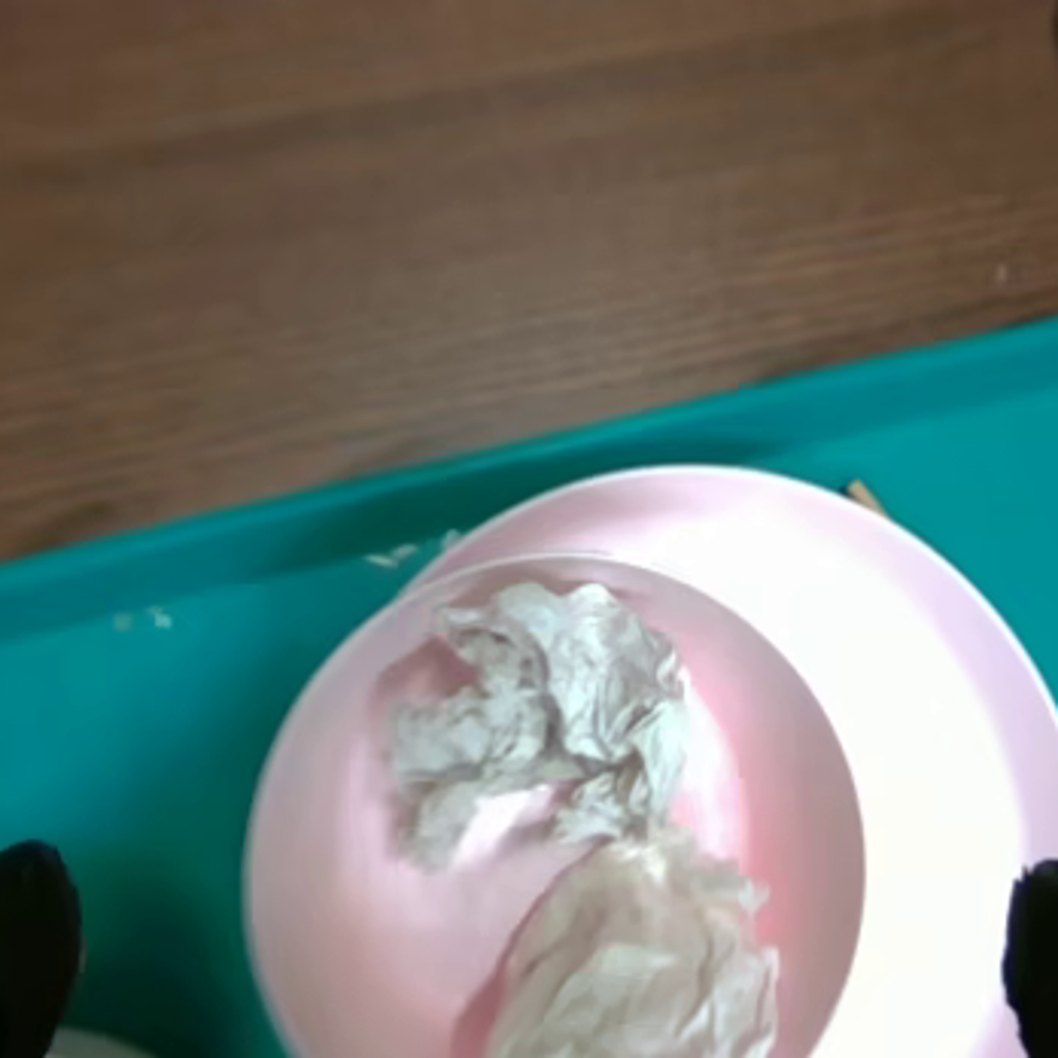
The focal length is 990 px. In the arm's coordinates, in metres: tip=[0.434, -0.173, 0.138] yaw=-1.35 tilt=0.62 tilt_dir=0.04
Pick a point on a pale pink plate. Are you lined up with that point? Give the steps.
Pale pink plate: pixel (378, 931)
Where the gripper would land if lowered vertically: (471, 793)
Offset right in the picture ~ -0.019 m
Offset up in the picture ~ -0.031 m
Picture right, in the arm's axes = (cos(yaw), sin(yaw)) = (cos(-1.35), sin(-1.35)) = (0.219, -0.976)
Picture up, in the arm's axes = (-sin(yaw), cos(yaw)) = (0.976, 0.219)
Move = offset right * picture right + offset up * picture up = -0.019 * (0.219, -0.976) + (-0.031) * (0.976, 0.219) = (-0.034, 0.012) m
New position = tip + move = (0.434, -0.173) + (-0.034, 0.012) = (0.400, -0.161) m
Distance to move = sqrt((-0.034)**2 + 0.012**2) = 0.036 m
Lined up (within 0.02 m)? 0.036 >= 0.02, so no
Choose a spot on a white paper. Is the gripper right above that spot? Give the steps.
White paper: pixel (636, 1016)
Where the gripper would land if lowered vertically: (471, 793)
Offset right in the picture ~ 0.033 m
Offset up in the picture ~ -0.042 m
Picture right, in the arm's axes = (cos(yaw), sin(yaw)) = (cos(-1.35), sin(-1.35)) = (0.219, -0.976)
Picture up, in the arm's axes = (-sin(yaw), cos(yaw)) = (0.976, 0.219)
Move = offset right * picture right + offset up * picture up = 0.033 * (0.219, -0.976) + (-0.042) * (0.976, 0.219) = (-0.034, -0.041) m
New position = tip + move = (0.434, -0.173) + (-0.034, -0.041) = (0.400, -0.214) m
Distance to move = sqrt((-0.034)**2 + (-0.041)**2) = 0.053 m
Lined up (within 0.02 m)? 0.053 >= 0.02, so no
